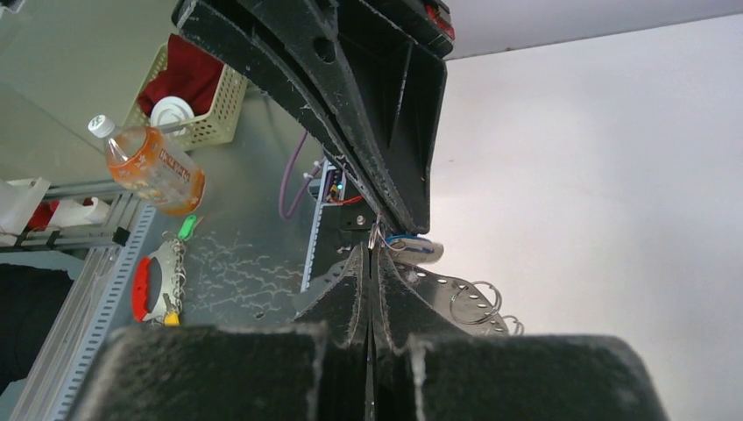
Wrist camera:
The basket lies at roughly 70.7 cm from the camera.
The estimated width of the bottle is 10.1 cm.
